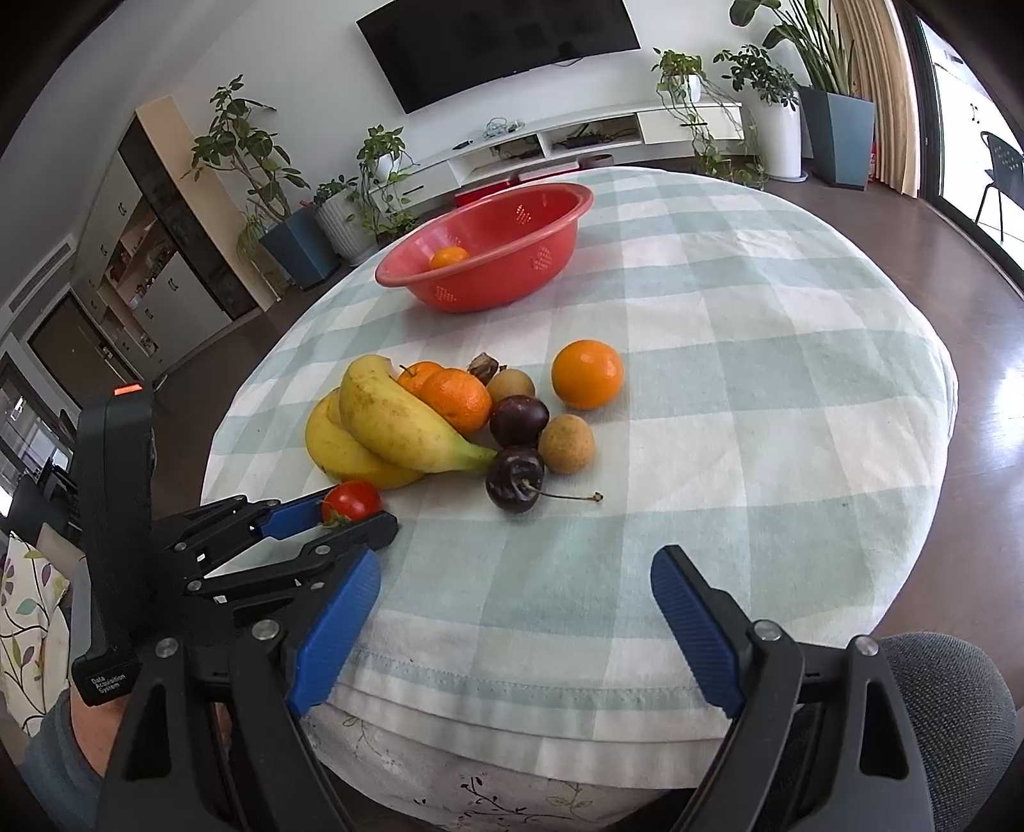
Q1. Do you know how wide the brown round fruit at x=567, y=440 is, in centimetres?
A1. 2.5 centimeters

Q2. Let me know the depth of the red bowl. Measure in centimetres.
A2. 34.1 centimeters

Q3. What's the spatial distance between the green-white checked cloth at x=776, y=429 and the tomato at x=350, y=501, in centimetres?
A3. 21.3 centimeters

